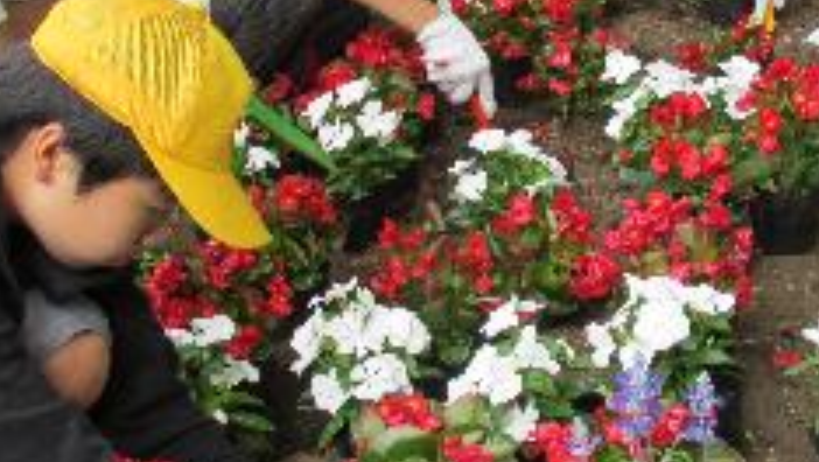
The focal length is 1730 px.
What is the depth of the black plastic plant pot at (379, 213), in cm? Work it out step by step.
Endpoints: (346, 239), (419, 173)
Actual span ≈ 22.0 cm
Span in pixels = √((419 - 346)² + (239 - 173)²) = 98 px
Distance = focal length × actual span / span in pixels = 1730 × 22.0 / 98 = 388.4 cm
